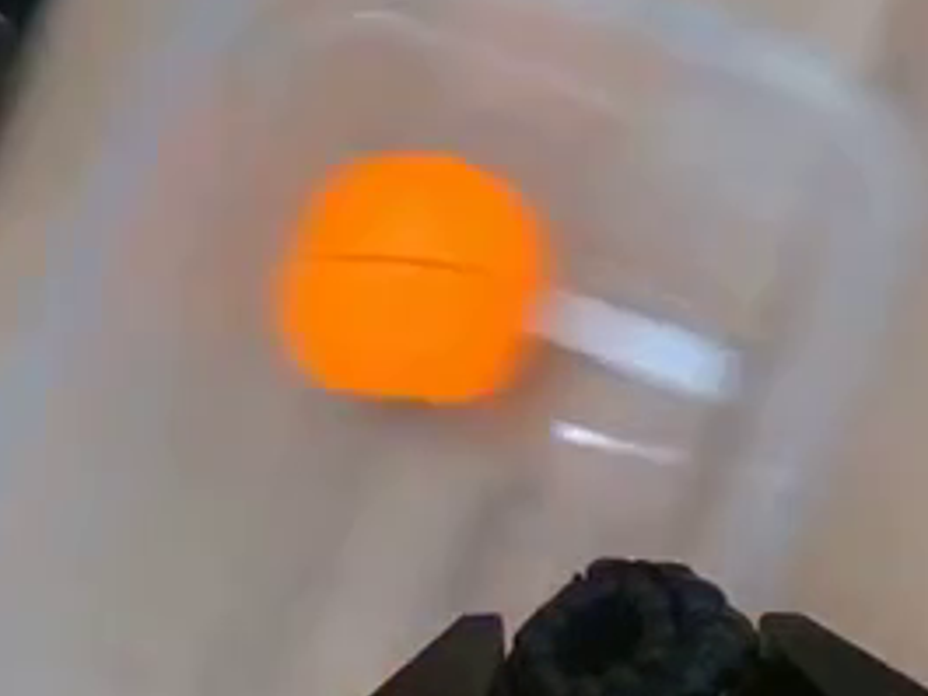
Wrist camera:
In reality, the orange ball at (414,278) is 50 mm wide.
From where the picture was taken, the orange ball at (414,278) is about 211 mm away.
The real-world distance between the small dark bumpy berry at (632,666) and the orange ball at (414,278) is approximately 127 mm.
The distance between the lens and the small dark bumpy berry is 100 mm.
